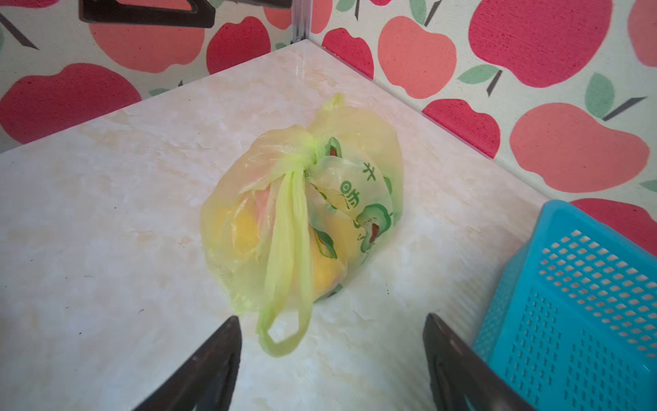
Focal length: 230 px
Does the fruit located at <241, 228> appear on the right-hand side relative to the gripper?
No.

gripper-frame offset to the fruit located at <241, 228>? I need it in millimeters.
Measured from the fingertips in the end effector's frame, the fruit located at <241, 228> lies 80 millimeters to the left, 30 millimeters down and 112 millimeters forward.

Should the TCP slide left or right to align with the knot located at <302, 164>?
To reach the knot located at <302, 164>, the hand has to go left.

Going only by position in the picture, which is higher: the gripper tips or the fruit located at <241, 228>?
The fruit located at <241, 228> is higher in the picture.

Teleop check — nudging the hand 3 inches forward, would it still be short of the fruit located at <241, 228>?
Yes.

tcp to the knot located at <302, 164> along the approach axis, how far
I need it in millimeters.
The forward offset of the knot located at <302, 164> from the gripper's fingertips along the gripper's axis is 147 millimeters.

